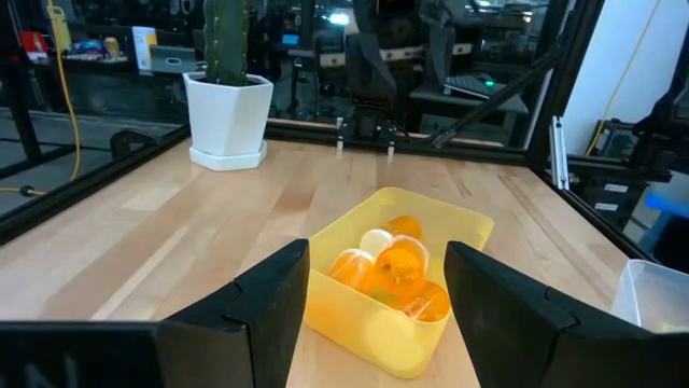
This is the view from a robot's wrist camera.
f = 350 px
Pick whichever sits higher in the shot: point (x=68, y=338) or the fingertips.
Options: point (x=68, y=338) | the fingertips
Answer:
the fingertips
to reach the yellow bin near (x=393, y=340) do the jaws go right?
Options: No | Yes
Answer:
Yes
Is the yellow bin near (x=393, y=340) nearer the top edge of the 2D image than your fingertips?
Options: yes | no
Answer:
no
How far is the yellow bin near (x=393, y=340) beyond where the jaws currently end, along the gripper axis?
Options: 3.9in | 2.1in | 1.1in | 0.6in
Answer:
3.9in
